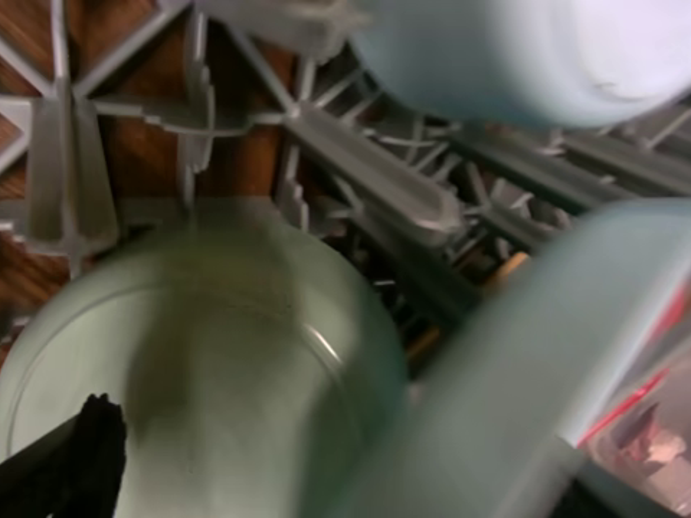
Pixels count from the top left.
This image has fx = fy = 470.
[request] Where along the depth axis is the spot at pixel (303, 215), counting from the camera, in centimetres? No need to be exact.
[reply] 17 cm
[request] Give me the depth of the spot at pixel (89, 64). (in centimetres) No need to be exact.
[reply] 13 cm
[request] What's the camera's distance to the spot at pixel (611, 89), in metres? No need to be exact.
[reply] 0.11 m
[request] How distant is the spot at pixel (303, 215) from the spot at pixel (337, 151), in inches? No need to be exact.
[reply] 2 in
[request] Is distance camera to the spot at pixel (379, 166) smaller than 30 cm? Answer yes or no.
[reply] yes
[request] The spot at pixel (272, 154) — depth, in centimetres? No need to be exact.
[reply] 17 cm
